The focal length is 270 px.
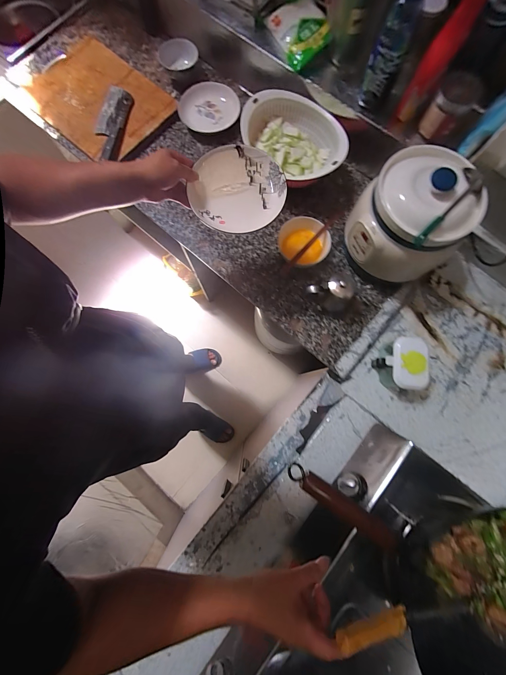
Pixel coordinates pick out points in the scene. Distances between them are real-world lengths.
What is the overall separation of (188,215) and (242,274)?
226mm

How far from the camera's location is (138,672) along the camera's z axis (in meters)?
0.54

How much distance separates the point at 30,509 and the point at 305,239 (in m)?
0.89

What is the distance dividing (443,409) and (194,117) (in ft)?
3.44

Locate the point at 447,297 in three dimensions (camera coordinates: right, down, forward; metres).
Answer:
(0.511, -0.105, 0.706)

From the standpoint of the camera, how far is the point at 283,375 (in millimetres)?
1371

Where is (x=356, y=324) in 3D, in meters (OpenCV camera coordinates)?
(0.261, -0.034, 0.682)

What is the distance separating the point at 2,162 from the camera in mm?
360

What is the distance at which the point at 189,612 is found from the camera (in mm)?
333

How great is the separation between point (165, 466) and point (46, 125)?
52.98 inches

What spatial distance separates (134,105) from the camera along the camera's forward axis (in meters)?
0.76

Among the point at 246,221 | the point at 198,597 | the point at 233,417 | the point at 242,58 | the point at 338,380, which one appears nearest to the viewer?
the point at 198,597

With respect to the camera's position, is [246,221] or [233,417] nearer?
[246,221]

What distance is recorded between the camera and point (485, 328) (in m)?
0.69

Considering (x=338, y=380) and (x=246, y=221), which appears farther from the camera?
(x=338, y=380)

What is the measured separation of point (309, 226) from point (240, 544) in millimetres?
757

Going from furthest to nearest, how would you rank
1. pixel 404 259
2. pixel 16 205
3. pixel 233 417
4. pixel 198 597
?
pixel 233 417 → pixel 404 259 → pixel 16 205 → pixel 198 597

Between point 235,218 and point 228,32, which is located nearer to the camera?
point 235,218

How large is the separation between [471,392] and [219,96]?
3.435 feet

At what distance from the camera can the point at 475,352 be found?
68.1cm

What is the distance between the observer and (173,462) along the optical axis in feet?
4.32

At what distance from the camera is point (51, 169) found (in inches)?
15.12

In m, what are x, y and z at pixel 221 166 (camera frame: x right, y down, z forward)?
(-0.062, -0.331, 0.520)
